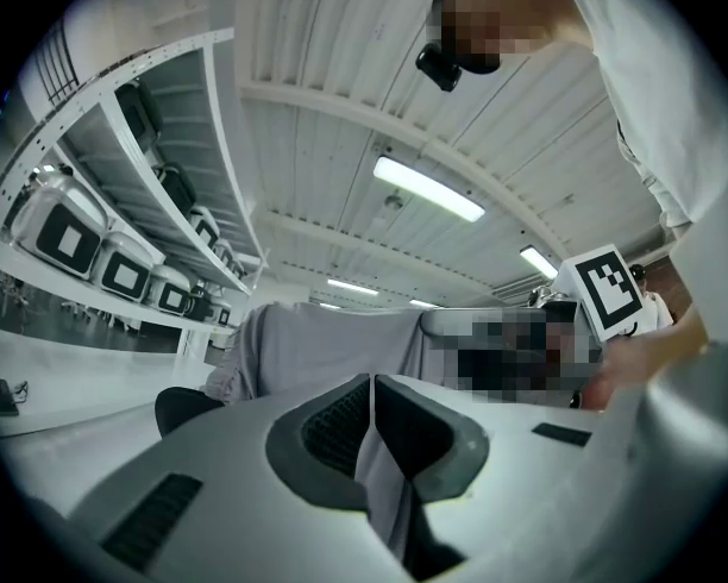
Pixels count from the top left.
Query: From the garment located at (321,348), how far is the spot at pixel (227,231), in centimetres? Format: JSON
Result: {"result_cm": 177.1}
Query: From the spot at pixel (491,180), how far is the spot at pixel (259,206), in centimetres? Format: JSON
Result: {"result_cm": 301.2}
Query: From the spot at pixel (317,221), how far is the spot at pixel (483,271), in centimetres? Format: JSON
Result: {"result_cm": 333.0}
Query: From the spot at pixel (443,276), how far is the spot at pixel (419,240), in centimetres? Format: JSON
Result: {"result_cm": 107.9}
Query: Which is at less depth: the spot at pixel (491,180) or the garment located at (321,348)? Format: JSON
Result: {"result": "garment located at (321,348)"}
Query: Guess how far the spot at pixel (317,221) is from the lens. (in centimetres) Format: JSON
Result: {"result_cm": 275.5}
